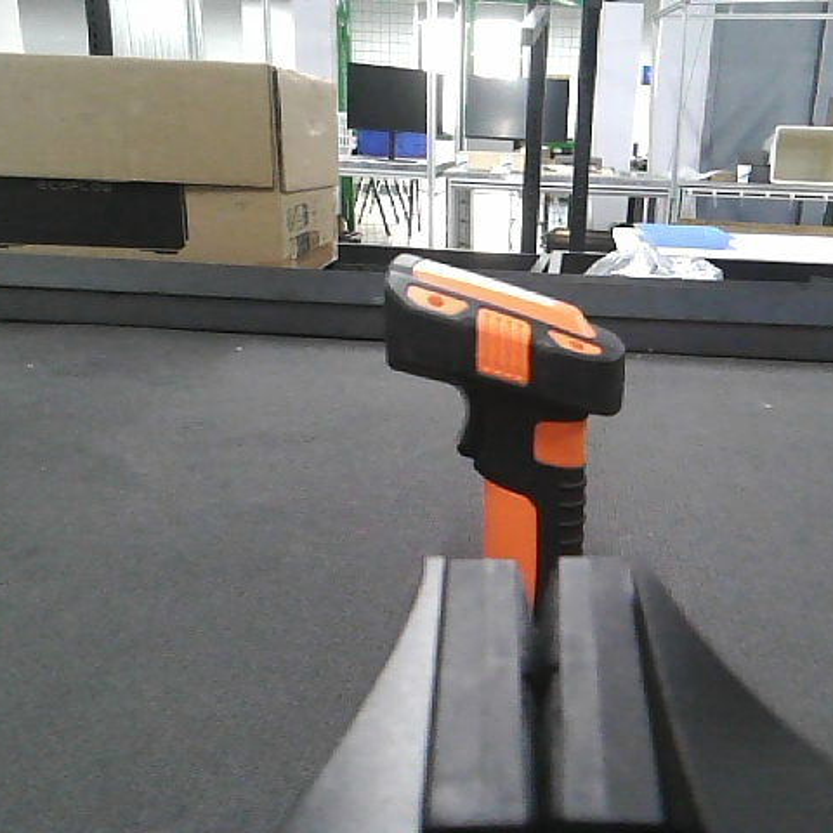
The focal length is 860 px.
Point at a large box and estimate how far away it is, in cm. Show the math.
Position in the image: (117, 157)
Edge pixels: (153, 258), (163, 62)
Size in the image = √((163 - 153)² + (258 - 62)²) = 196 px
True size ≈ 21.8 cm
Depth = focal length · true size / size in the image = 860 · 21.8 / 196 = 95.7 cm
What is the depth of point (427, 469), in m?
0.63
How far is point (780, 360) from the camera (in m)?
0.95
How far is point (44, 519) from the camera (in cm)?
53.1
